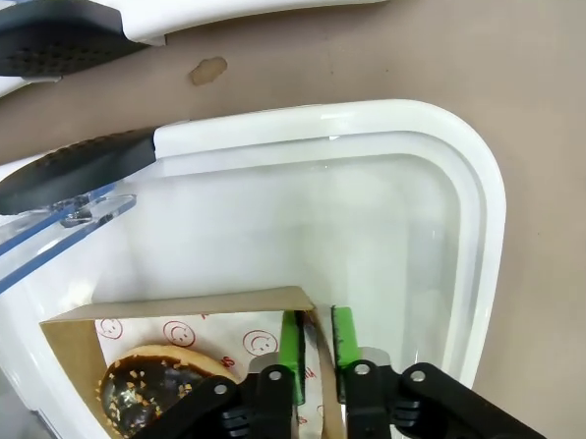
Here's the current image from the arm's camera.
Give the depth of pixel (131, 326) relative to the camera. The depth is 16.6 cm.
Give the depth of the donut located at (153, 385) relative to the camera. The depth is 14.9 cm.
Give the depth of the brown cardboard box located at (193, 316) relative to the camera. The depth is 16.1 cm.
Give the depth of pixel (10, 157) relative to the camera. The depth is 15.2 cm.
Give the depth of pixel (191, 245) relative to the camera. The depth is 15.6 cm.
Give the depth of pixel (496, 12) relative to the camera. The depth is 11.8 cm.
